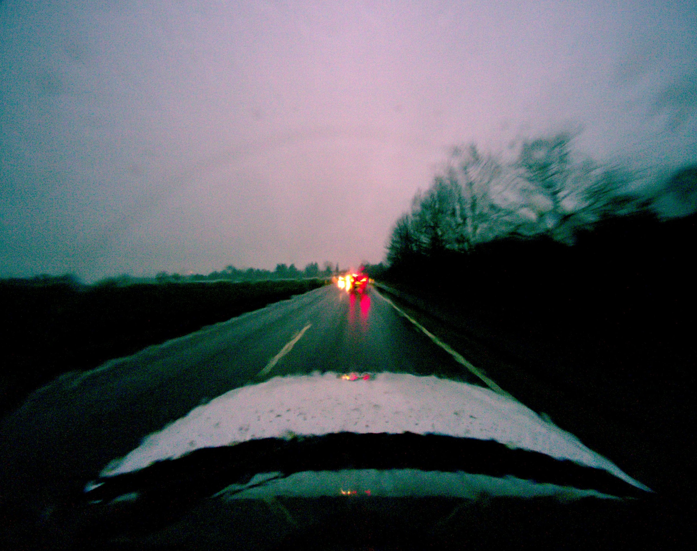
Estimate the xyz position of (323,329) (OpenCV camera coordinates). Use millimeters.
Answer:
(-802, 1502, 7083)

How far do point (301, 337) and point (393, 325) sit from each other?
2704 mm

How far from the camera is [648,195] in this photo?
334 inches

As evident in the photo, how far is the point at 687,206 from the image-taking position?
8.18 meters

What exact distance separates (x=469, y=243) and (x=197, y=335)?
58.8 ft

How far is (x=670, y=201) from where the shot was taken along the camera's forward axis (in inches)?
330

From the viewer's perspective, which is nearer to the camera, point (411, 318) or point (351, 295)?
point (411, 318)

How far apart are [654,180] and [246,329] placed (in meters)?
13.8

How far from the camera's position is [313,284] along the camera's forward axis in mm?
61367

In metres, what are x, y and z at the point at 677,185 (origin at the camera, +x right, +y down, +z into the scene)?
(9.86, -2.65, 7.94)

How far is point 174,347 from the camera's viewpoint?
20.5ft

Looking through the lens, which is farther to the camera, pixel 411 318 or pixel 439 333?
pixel 411 318

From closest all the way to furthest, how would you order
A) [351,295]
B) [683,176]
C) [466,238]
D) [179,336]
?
[179,336]
[683,176]
[466,238]
[351,295]

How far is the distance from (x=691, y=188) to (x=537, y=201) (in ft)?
19.4

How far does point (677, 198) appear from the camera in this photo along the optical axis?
8335 millimetres

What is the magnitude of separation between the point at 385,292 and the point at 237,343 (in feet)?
62.4

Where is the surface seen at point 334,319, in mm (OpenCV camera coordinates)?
(-658, 1545, 8947)

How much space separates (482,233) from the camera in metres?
24.1

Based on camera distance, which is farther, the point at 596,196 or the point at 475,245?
the point at 475,245

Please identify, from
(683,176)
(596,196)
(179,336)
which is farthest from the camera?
(596,196)

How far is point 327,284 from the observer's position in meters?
50.6

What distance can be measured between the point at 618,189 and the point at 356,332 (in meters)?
13.7

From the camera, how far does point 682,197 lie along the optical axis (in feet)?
27.0
